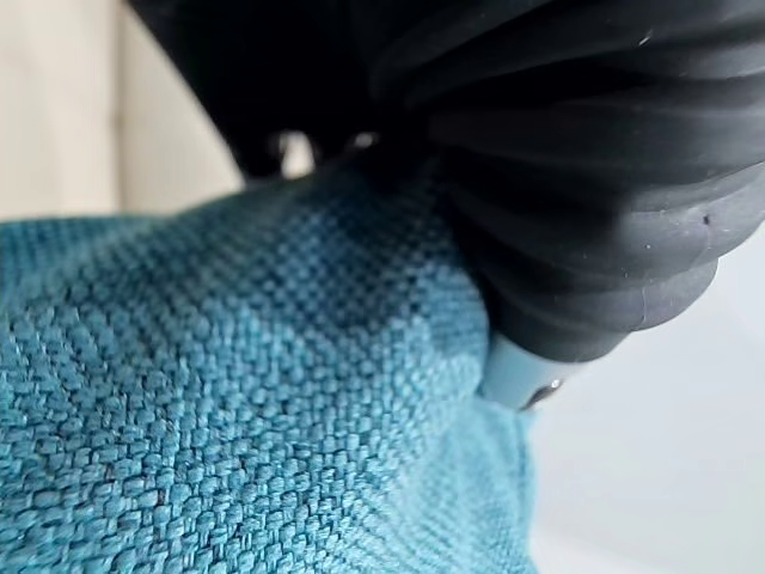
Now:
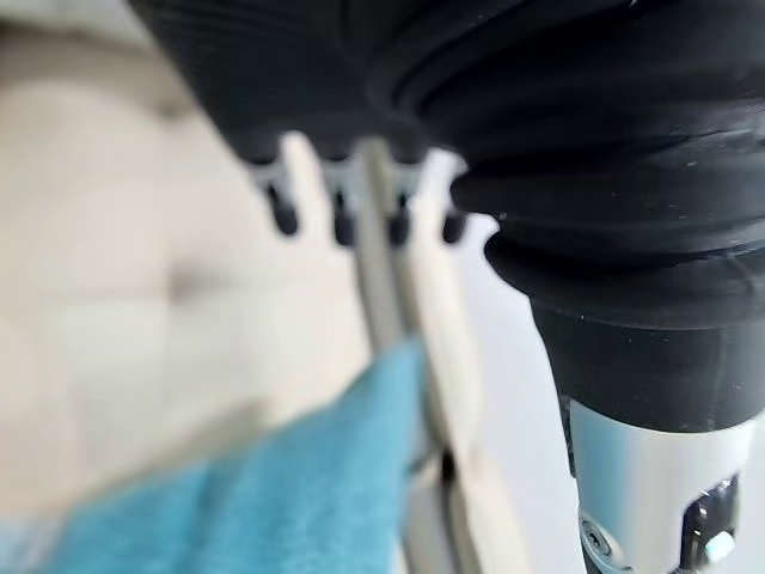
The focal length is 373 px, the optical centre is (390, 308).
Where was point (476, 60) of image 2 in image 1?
on the gripper
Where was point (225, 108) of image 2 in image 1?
on the gripper
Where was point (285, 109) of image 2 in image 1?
on the gripper
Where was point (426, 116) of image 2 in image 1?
on the gripper
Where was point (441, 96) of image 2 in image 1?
on the gripper
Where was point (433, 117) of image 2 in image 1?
on the gripper
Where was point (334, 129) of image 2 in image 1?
on the gripper
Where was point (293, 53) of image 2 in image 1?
on the gripper
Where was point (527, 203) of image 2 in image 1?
on the gripper
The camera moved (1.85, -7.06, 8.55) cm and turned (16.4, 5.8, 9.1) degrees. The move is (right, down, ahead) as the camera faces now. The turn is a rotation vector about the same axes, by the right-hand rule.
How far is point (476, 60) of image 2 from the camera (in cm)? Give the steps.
Same point in image 1: it moves with the camera, so can't triangulate
Depth ≈ 5.9 cm
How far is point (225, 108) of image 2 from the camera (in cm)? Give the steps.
Same point in image 1: it moves with the camera, so can't triangulate
Depth ≈ 8.6 cm
